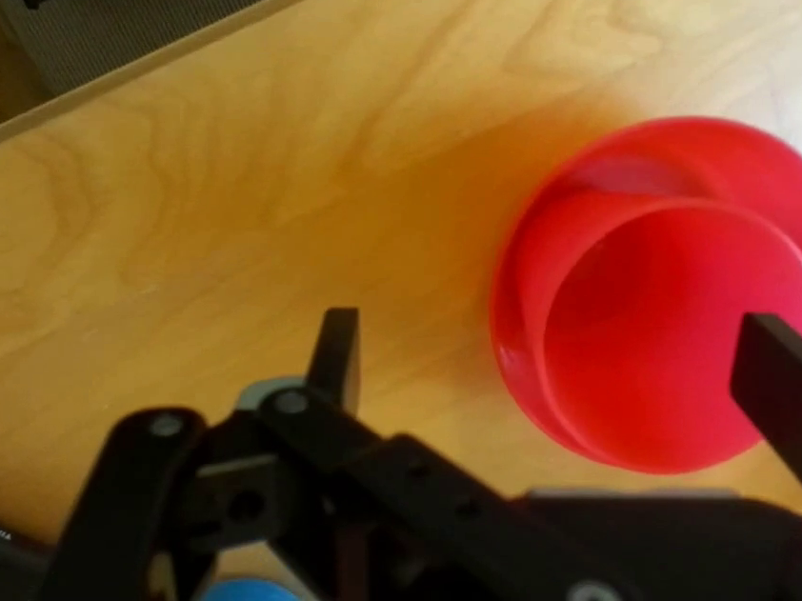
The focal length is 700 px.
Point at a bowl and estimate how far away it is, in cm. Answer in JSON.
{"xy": [793, 190], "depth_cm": 21.7}
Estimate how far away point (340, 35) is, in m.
0.241
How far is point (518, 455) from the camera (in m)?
0.289
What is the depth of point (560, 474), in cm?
29.3
